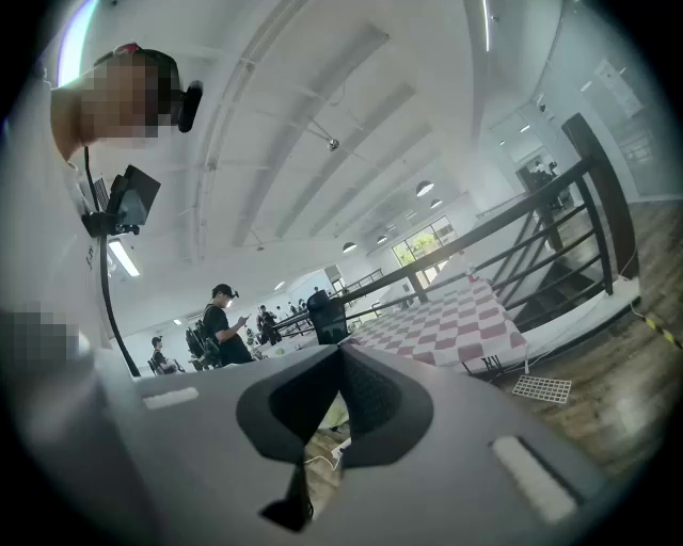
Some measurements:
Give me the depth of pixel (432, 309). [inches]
About 37.3 in from the camera.
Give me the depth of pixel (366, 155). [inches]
About 150.3 in from the camera.
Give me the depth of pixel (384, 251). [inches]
About 254.8 in from the camera.
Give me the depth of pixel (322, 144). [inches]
About 122.8 in from the camera.
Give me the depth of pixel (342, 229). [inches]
About 263.0 in from the camera.
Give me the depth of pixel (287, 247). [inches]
About 231.9 in from the camera.
